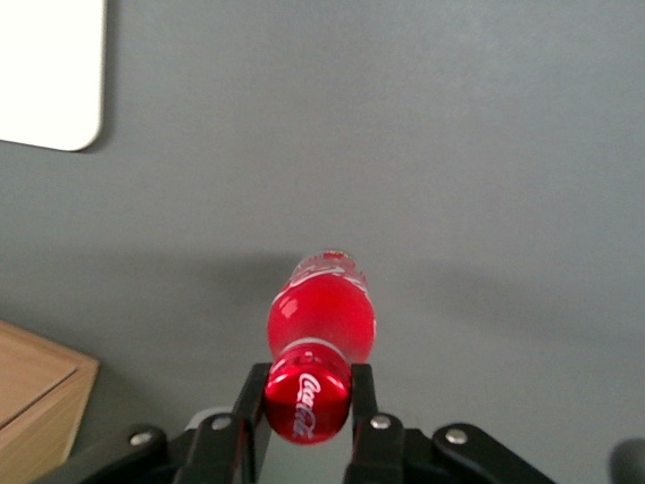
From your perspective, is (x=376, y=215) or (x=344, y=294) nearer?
(x=344, y=294)

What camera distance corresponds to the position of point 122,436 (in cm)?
10.6

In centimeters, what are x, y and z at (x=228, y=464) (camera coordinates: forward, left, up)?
(9.5, 2.0, -4.8)

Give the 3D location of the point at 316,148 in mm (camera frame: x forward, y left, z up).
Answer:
(433, 6, 93)

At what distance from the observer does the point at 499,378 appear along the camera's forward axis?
1.563 ft

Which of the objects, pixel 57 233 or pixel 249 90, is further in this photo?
pixel 57 233

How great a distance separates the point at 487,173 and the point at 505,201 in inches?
1.36

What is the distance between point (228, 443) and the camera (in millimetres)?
106

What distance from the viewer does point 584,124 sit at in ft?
1.346

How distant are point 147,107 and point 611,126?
45.3cm

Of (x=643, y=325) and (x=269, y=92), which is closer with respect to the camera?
(x=269, y=92)

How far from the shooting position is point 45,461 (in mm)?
474

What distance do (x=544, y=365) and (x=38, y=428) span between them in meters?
0.517

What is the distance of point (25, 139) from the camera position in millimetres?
447

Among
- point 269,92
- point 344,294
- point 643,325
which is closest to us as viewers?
point 344,294

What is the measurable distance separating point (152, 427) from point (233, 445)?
0.021m

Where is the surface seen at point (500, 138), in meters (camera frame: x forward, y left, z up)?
(0.418, -0.173, 0.101)

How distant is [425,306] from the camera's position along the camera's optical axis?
46.3cm

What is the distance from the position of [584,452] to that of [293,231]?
41.7cm

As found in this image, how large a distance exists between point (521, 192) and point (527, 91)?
0.096 metres

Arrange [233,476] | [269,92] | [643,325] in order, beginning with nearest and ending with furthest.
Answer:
[233,476] → [269,92] → [643,325]

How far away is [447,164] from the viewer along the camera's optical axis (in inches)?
16.83

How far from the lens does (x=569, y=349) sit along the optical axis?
463mm
